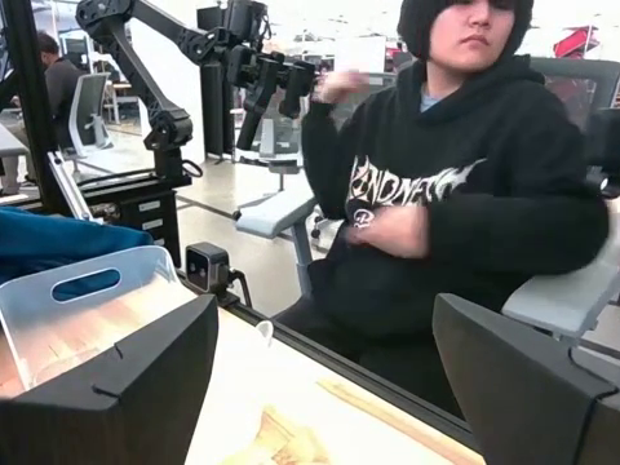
[INFO] the spot at pixel (31, 133) depth from viewpoint: 0.666 metres.
[INFO] real distance the spot at pixel (437, 412) to the spot at pixel (49, 364): 0.318 metres.
[INFO] measured distance the spot at pixel (31, 133) to the spot at pixel (243, 398): 0.611 metres.
[INFO] dist the spot at pixel (133, 65) to the spot at pixel (260, 247): 2.036 metres.
[INFO] distance camera to the spot at pixel (133, 65): 0.859 metres.
[INFO] nearest pick (the spot at pixel (485, 220), the spot at pixel (243, 398)): The spot at pixel (243, 398).
